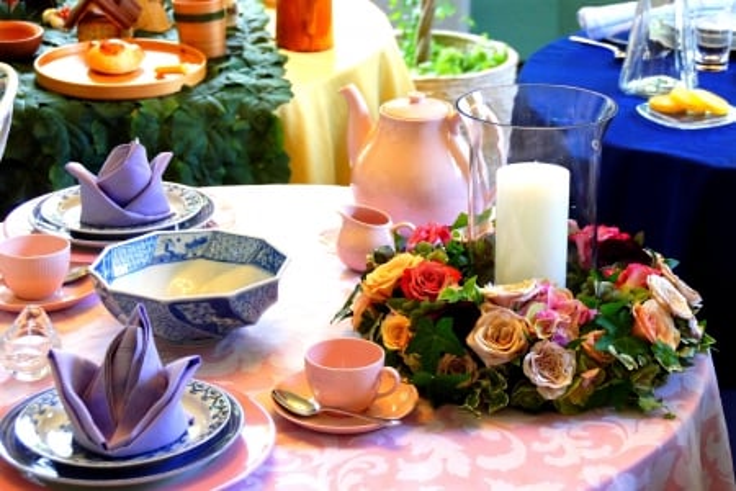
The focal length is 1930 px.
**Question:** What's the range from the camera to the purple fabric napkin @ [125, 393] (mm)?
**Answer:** Looks like 1892 mm.

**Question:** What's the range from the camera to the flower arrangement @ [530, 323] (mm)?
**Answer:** Looks like 2013 mm.

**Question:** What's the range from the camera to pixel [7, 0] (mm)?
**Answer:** Looks like 3780 mm.

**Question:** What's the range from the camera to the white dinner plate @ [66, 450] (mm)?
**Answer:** Looks like 1874 mm.

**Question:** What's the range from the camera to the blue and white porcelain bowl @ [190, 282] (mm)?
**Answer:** Looks like 2253 mm.

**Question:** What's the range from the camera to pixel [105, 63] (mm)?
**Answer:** Looks like 3343 mm.

